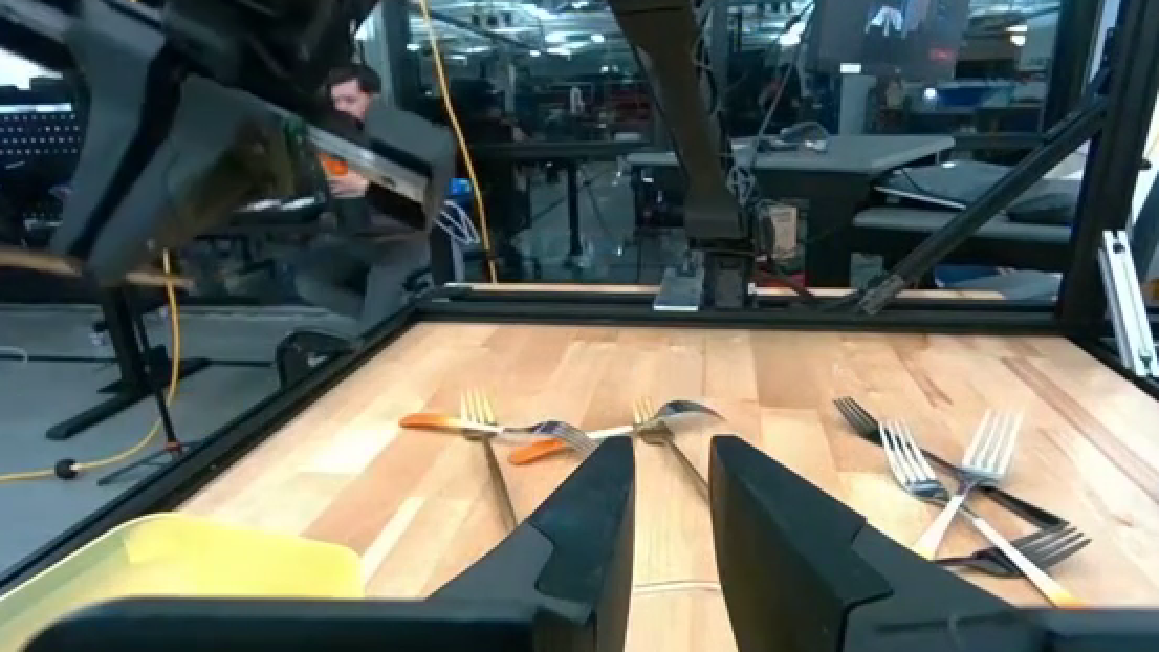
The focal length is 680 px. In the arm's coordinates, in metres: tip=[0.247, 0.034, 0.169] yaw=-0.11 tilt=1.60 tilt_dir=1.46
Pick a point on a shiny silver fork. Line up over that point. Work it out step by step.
Shiny silver fork: pixel (652, 430)
Going straight down, the gripper lands: below the picture
Offset right in the picture ≈ 0.023 m
Offset up in the picture ≈ 0.377 m
Picture right, in the arm's axes = (cos(yaw), sin(yaw)) = (cos(-0.11), sin(-0.11)) = (0.994, -0.110)
Picture up, in the arm's axes = (-sin(yaw), cos(yaw)) = (0.110, 0.994)
Move = offset right * picture right + offset up * picture up = 0.023 * (0.994, -0.110) + 0.377 * (0.110, 0.994) = (0.064, 0.372) m
Target = tip + move = (0.247, 0.034) + (0.064, 0.372) = (0.311, 0.406) m
Length of the move = sqrt(0.064^2 + 0.372^2) = 0.377 m
Lined up to begin with (within 0.02 m)? 0.377 >= 0.02, so no
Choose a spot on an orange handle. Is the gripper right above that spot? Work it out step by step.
Orange handle: pixel (541, 449)
Going straight down, the gripper lands: below the picture
Offset right in the picture ≈ -0.061 m
Offset up in the picture ≈ 0.348 m
Picture right, in the arm's axes = (cos(yaw), sin(yaw)) = (cos(-0.11), sin(-0.11)) = (0.994, -0.110)
Picture up, in the arm's axes = (-sin(yaw), cos(yaw)) = (0.110, 0.994)
Move = offset right * picture right + offset up * picture up = -0.061 * (0.994, -0.110) + 0.348 * (0.110, 0.994) = (-0.022, 0.353) m
Target = tip + move = (0.247, 0.034) + (-0.022, 0.353) = (0.225, 0.387) m
Length of the move = sqrt((-0.022)^2 + 0.353^2) = 0.354 m
Lined up (within 0.02 m)? 0.354 >= 0.02, so no
